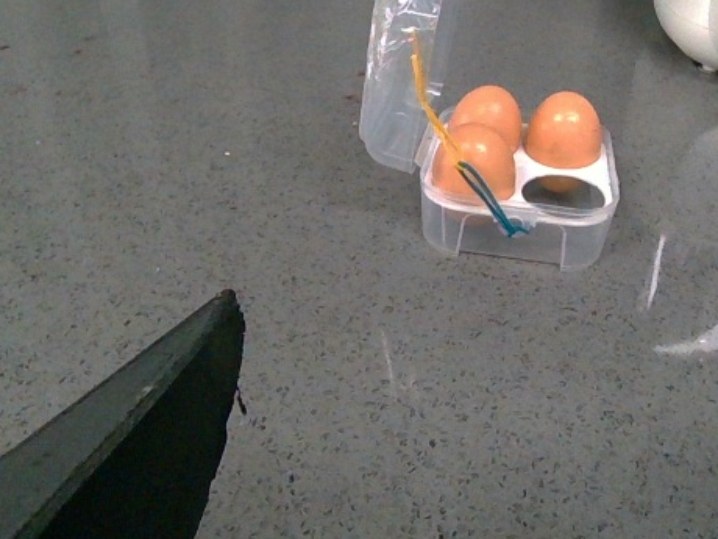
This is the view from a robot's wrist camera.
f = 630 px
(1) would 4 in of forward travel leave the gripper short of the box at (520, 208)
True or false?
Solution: true
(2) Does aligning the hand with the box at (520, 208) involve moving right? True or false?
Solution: true
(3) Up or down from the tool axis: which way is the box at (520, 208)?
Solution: down
